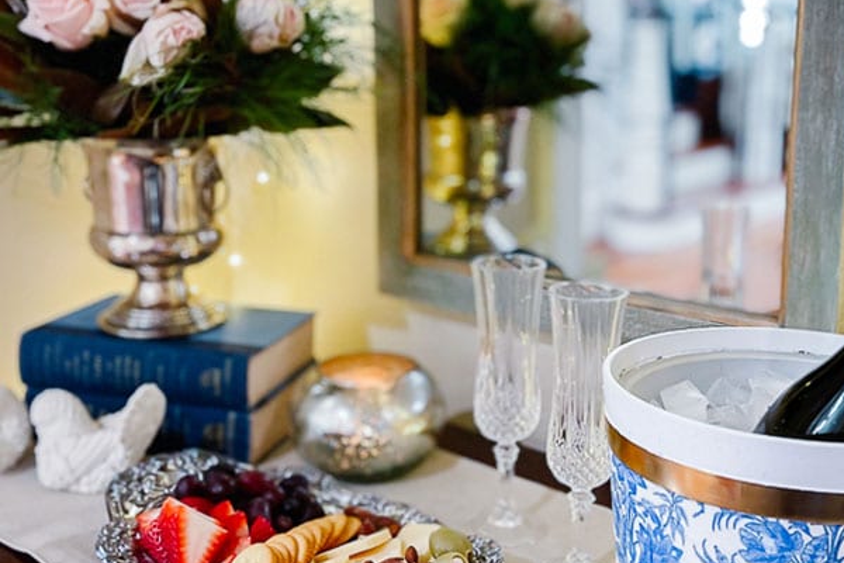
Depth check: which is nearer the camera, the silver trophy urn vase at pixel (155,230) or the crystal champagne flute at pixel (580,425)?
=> the crystal champagne flute
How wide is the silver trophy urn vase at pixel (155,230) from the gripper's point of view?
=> 0.3 ft
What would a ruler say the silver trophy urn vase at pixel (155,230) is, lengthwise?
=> 0.5 ft
